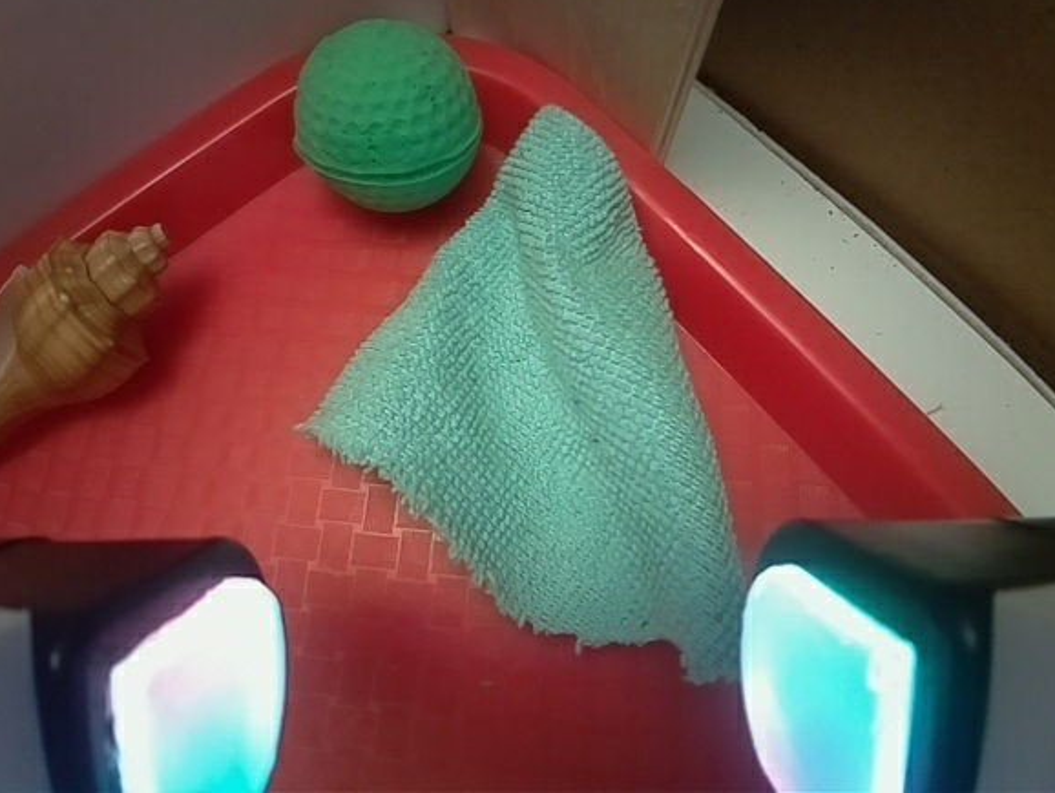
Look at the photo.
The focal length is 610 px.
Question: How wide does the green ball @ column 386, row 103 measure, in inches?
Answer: Maybe 1.6 in.

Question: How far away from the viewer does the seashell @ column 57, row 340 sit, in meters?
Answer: That's 0.113 m.

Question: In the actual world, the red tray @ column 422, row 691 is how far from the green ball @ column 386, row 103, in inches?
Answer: About 4.6 in.

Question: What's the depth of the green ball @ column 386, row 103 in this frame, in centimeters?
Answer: Approximately 12.1 cm.

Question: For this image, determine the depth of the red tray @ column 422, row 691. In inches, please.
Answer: It's roughly 4.4 in from the lens.

